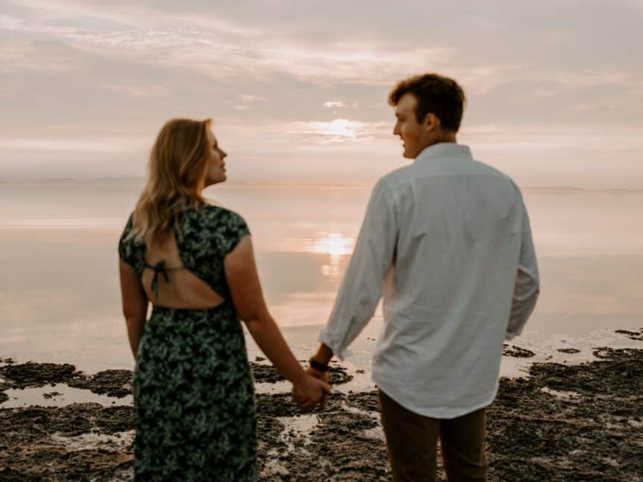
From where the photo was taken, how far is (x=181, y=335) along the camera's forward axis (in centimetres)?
267

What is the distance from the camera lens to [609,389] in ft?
22.8

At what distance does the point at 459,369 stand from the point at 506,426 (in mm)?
3395

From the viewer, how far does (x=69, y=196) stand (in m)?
69.2

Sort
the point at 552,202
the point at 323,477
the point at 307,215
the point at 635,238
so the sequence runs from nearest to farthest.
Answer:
the point at 323,477
the point at 635,238
the point at 307,215
the point at 552,202

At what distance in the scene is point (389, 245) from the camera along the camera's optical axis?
2673 millimetres

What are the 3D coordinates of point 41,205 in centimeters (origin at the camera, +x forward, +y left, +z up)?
(4483, 1969, 247)

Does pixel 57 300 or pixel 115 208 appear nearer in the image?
pixel 57 300

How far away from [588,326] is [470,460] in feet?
27.9

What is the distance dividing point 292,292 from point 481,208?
10527 millimetres

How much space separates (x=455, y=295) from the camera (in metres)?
2.66

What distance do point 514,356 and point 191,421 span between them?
6.40 m

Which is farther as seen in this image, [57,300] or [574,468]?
[57,300]

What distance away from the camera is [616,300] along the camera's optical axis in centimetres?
1305

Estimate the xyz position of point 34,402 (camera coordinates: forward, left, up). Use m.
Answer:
(6.28, 2.84, -1.59)

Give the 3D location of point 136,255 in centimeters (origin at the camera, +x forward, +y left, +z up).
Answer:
(268, 78, -6)

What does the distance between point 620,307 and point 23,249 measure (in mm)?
16039

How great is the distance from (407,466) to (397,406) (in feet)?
0.86

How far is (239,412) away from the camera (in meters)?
2.76

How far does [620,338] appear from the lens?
32.0ft

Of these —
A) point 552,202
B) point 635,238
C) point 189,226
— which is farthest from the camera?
point 552,202

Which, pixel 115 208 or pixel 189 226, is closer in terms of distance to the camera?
pixel 189 226

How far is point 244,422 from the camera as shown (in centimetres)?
277
